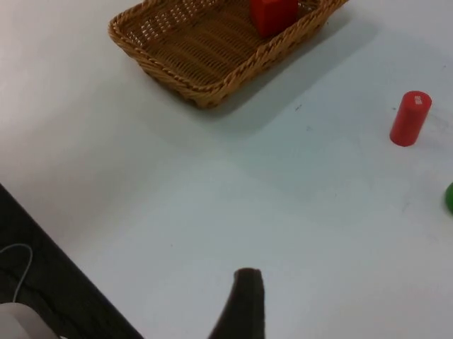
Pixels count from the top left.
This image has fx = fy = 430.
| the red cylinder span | 6.5 cm. |
